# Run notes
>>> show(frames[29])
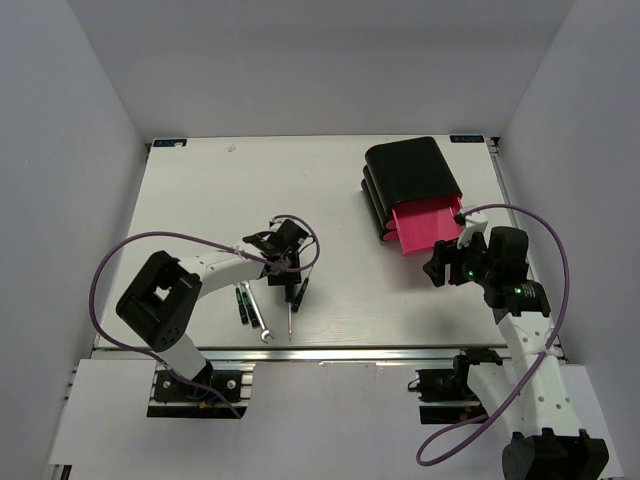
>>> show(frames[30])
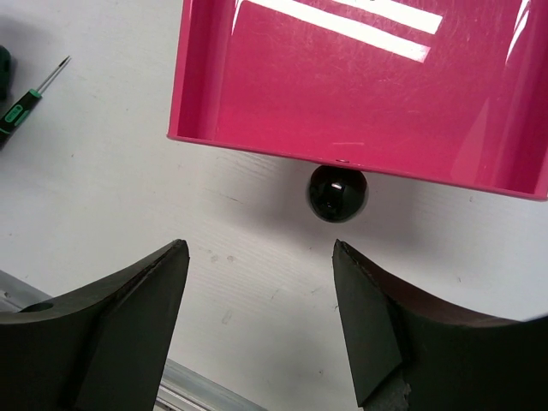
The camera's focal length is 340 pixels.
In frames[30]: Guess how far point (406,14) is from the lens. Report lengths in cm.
16.5 cm from the camera.

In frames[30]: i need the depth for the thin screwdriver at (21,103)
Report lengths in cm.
Roughly 33.4 cm from the viewpoint.

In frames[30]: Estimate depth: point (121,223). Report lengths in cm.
Roughly 31.7 cm.

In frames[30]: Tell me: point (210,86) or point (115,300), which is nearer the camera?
Closer: point (115,300)

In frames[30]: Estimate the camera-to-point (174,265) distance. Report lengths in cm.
Around 12.8 cm.

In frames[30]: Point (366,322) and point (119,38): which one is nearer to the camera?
That would be point (366,322).

